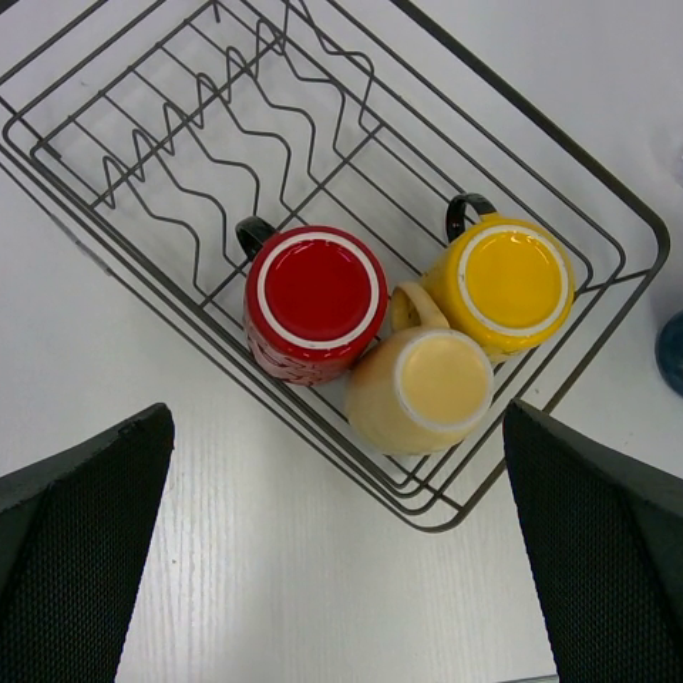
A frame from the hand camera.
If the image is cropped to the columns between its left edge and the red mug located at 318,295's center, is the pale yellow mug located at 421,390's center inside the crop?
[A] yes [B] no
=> B
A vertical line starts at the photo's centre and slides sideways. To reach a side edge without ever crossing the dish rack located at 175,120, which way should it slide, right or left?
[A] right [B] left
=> A
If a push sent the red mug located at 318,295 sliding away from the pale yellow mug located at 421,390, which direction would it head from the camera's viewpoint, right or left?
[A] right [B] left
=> B
